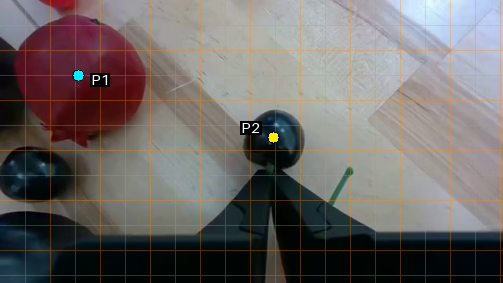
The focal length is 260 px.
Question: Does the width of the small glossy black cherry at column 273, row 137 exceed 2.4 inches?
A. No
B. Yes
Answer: A

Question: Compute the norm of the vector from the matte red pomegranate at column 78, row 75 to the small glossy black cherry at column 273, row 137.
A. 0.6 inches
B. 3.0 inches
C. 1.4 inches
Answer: B

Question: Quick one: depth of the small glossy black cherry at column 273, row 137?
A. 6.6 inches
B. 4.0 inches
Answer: B

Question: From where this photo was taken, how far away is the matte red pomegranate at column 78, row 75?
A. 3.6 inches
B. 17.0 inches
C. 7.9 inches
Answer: A

